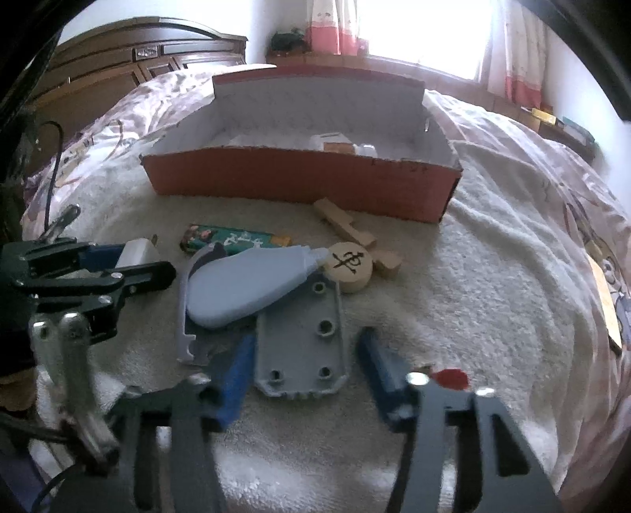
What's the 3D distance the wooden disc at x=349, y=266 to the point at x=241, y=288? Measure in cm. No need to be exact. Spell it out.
six centimetres
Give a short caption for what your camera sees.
Gripper over small parts on a bed
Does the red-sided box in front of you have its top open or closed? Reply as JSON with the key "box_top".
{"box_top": "open"}
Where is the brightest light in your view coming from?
The window at the back
